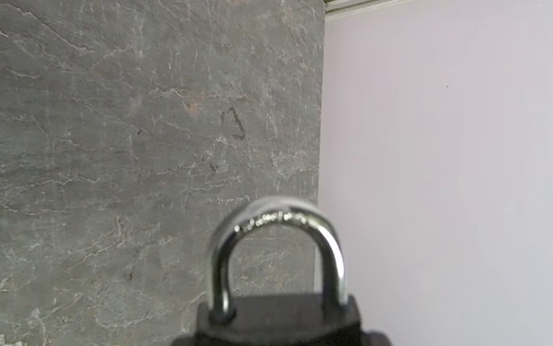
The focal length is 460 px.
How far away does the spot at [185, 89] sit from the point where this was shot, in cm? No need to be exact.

Roughly 47 centimetres from the viewpoint.

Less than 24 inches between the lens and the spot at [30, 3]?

Yes.

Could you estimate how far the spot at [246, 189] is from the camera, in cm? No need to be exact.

56 centimetres from the camera.

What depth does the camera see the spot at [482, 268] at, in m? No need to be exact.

Depth: 0.66 metres.

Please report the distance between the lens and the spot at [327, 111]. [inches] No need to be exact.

32 inches or so.

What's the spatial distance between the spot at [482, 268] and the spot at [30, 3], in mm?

614 millimetres

